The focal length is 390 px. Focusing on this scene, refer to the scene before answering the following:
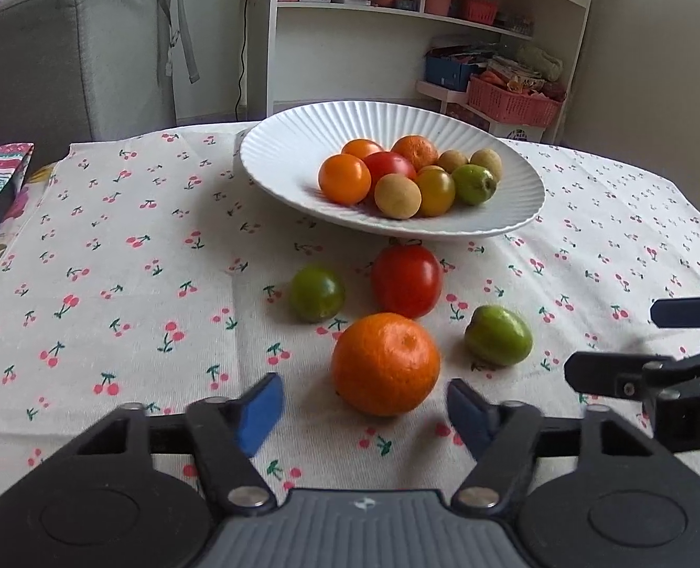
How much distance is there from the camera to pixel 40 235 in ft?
0.74

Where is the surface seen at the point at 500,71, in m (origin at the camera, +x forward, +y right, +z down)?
(1.011, 0.455, -0.661)

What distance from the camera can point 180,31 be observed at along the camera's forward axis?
23.55 inches

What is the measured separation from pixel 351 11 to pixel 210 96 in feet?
1.74

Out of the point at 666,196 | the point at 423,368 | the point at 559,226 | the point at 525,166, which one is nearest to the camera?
the point at 423,368

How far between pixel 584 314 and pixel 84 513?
10.24 inches

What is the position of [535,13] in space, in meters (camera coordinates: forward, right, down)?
(1.013, 0.638, -0.960)

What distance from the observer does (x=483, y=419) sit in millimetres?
102

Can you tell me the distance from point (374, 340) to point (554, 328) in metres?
0.12

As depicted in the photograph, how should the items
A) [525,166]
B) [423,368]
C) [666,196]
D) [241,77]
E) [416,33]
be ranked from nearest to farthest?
[423,368] < [525,166] < [666,196] < [241,77] < [416,33]

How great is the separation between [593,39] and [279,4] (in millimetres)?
984

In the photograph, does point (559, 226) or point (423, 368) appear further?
point (559, 226)

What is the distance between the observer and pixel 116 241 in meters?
0.22

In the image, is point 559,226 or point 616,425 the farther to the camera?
point 559,226

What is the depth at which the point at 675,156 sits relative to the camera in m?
0.79

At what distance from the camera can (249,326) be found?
18.5cm

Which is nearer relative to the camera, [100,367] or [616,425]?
[616,425]

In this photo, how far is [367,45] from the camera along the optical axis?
1.15m

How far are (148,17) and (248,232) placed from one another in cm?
57.3

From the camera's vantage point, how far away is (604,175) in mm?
397

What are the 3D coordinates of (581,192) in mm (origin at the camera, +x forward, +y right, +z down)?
(352, 242, -98)

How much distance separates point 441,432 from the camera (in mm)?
152

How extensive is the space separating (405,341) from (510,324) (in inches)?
2.33
